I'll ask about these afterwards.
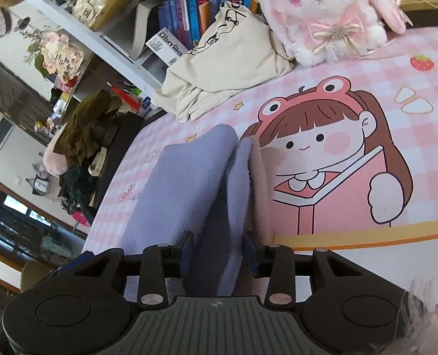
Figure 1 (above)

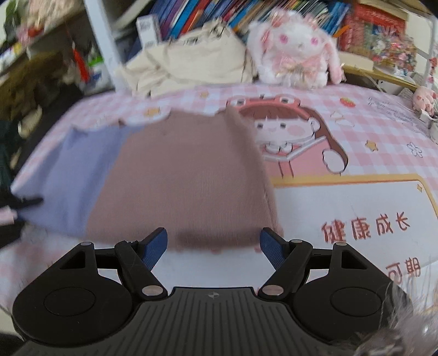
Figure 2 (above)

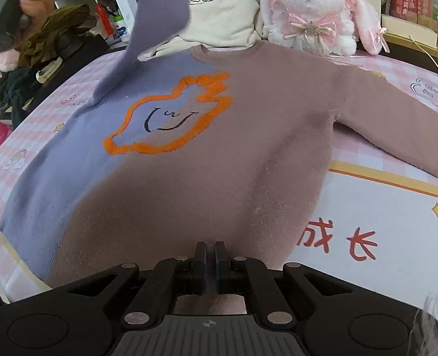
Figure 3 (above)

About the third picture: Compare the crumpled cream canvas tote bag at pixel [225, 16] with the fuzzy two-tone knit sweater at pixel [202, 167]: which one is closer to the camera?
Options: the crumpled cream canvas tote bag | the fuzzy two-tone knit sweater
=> the fuzzy two-tone knit sweater
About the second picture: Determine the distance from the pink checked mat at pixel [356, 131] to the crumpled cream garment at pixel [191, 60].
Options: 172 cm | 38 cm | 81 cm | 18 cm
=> 38 cm
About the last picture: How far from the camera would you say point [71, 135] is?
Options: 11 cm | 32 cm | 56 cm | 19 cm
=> 32 cm
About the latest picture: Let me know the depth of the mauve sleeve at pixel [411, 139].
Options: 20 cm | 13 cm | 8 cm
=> 20 cm
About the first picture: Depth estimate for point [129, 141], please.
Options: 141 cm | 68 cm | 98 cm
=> 68 cm
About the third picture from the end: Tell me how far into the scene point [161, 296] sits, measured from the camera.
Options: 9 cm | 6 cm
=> 6 cm
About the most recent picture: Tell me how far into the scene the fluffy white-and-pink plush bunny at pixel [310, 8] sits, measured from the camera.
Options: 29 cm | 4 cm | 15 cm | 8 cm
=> 29 cm
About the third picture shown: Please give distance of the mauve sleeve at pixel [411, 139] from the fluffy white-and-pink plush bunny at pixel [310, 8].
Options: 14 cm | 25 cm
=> 25 cm
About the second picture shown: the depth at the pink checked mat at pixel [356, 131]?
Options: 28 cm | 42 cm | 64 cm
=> 28 cm
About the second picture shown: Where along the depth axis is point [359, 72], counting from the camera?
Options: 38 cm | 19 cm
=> 38 cm
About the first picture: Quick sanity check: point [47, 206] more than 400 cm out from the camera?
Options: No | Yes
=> No
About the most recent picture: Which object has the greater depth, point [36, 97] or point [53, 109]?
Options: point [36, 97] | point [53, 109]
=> point [36, 97]
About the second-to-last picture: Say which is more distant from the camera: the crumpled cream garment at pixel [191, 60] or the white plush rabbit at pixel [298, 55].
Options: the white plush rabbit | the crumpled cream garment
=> the crumpled cream garment
